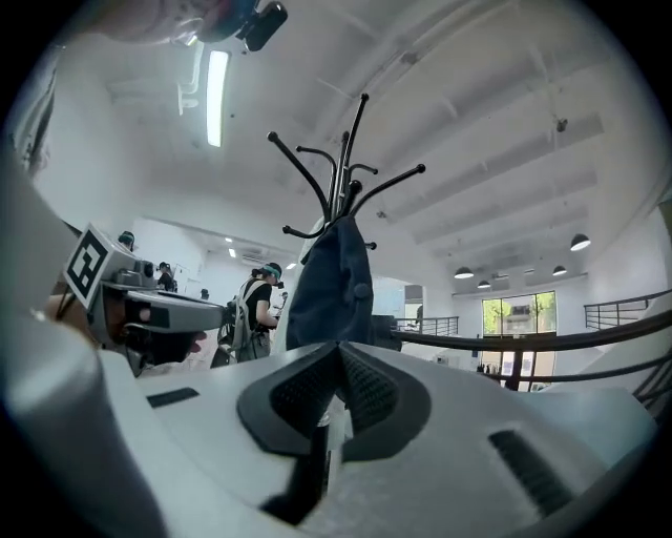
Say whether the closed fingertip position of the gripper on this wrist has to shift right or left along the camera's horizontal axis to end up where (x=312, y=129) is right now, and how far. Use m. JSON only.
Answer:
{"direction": "left", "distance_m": 0.347}

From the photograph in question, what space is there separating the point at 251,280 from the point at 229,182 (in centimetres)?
264.5

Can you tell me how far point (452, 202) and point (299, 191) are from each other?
11.319 feet

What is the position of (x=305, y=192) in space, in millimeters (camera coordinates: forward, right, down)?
(3189, -694, -1568)

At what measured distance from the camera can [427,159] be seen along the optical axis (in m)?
2.231

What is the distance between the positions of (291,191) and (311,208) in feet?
2.100

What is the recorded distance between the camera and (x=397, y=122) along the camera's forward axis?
173.3 cm

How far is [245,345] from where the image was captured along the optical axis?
3.311 ft

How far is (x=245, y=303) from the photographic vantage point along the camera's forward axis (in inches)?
43.30

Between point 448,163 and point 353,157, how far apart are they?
1.738 meters

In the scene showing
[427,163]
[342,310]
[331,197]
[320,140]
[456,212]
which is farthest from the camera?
[456,212]

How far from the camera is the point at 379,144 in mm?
2143

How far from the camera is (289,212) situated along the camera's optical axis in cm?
360.4

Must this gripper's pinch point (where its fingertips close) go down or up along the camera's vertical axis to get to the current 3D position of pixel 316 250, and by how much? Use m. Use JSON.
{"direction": "up", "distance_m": 0.077}

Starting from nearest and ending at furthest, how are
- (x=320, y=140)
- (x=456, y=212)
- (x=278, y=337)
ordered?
(x=278, y=337), (x=320, y=140), (x=456, y=212)

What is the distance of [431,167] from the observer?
7.845ft

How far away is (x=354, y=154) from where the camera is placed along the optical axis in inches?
93.69

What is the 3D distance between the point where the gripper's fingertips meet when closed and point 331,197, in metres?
0.333

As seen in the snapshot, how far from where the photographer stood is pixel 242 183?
2.762 meters

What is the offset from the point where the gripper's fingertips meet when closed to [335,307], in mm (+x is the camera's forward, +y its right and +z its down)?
(78, 5, -4)

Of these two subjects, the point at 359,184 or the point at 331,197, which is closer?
the point at 359,184

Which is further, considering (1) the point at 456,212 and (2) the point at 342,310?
(1) the point at 456,212

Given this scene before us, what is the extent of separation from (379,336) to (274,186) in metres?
3.306

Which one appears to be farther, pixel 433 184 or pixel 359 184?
pixel 433 184

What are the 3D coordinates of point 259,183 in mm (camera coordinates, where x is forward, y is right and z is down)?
(2867, -1597, -1702)

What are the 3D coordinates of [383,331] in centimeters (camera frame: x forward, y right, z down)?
(117.6, 36.7, 51.9)

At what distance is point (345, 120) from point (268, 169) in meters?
1.684
